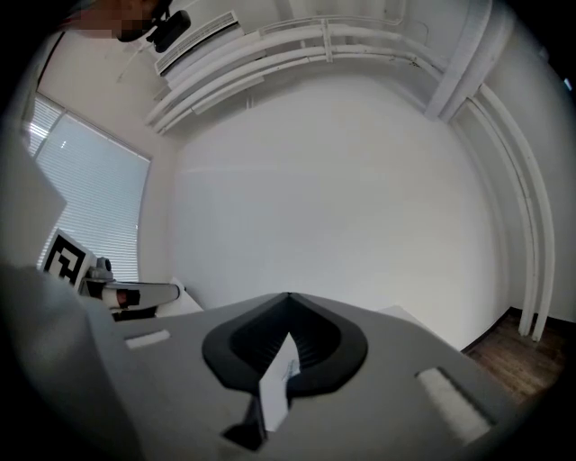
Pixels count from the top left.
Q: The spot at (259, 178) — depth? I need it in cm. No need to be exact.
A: 89 cm
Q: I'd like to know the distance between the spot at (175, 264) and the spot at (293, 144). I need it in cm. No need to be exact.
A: 137 cm
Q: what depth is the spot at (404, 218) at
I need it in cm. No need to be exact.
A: 65 cm
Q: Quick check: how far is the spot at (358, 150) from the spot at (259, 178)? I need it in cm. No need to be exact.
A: 68 cm
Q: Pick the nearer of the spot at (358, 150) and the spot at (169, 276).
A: the spot at (358, 150)
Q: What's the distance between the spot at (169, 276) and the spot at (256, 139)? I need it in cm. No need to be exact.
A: 141 cm
